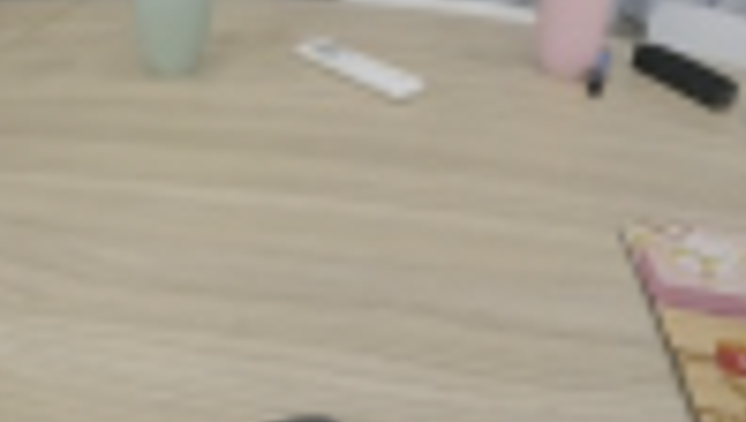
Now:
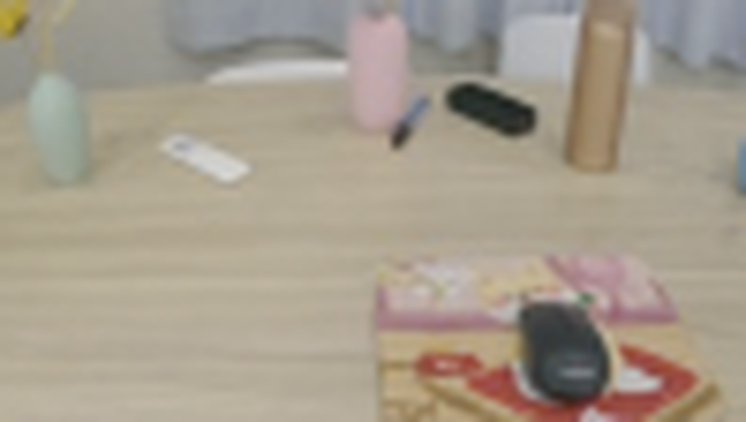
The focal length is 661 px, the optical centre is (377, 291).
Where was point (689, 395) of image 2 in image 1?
out of view
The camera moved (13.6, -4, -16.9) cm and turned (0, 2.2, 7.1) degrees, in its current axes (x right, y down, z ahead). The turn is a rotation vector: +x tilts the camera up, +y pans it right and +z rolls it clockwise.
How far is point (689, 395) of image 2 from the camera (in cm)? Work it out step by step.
Same point in image 1: out of view, so can't triangulate
Depth ≈ 45.5 cm
